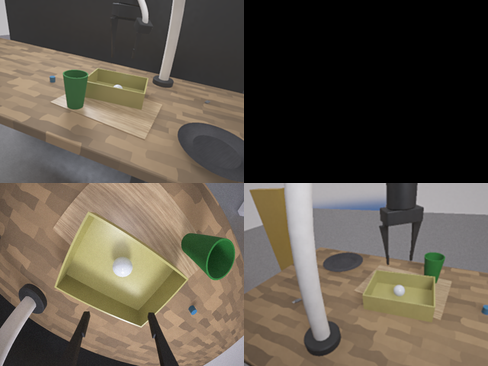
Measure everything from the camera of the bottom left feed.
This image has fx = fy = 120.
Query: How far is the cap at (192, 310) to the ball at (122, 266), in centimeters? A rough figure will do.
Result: 24 centimeters
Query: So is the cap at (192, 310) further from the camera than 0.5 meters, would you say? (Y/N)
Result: N
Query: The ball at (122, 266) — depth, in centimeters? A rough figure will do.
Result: 20 centimeters
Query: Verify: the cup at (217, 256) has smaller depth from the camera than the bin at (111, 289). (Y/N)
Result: Y
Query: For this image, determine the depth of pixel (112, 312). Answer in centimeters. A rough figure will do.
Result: 23 centimeters
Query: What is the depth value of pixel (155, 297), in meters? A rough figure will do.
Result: 0.26 meters
